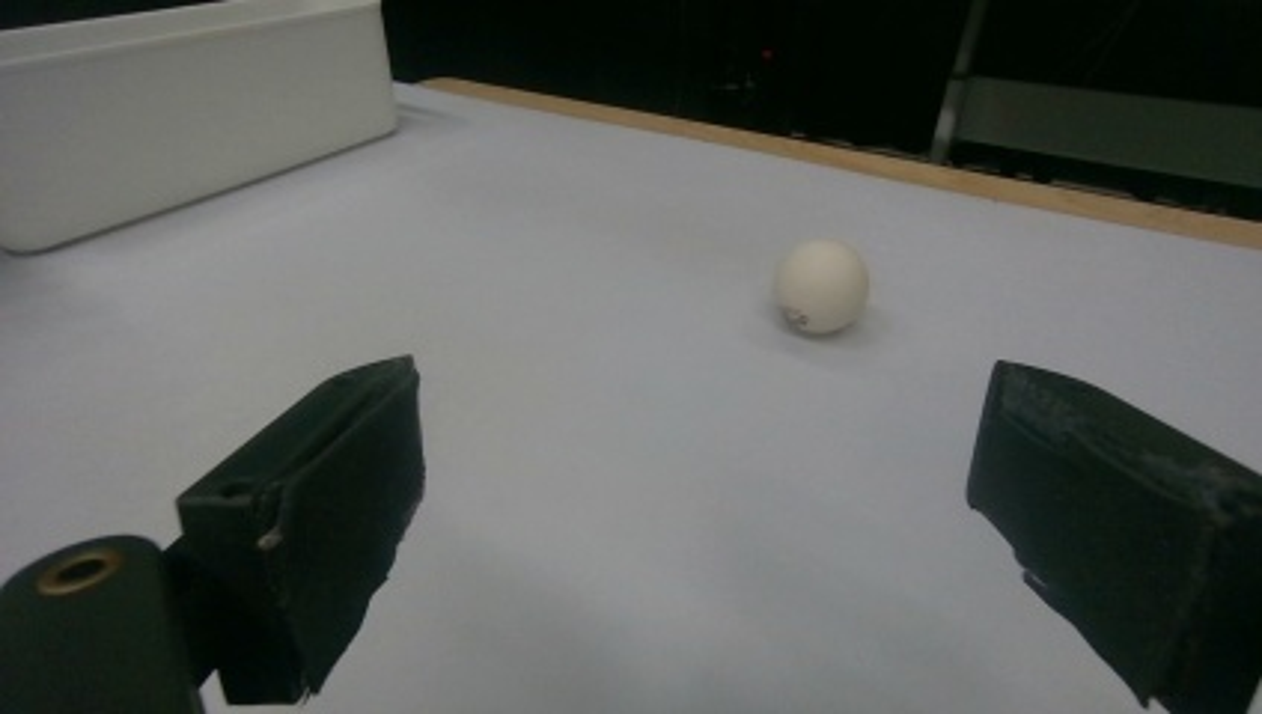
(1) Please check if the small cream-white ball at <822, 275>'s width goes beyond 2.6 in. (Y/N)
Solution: N
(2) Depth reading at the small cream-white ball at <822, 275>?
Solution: Around 10.4 in.
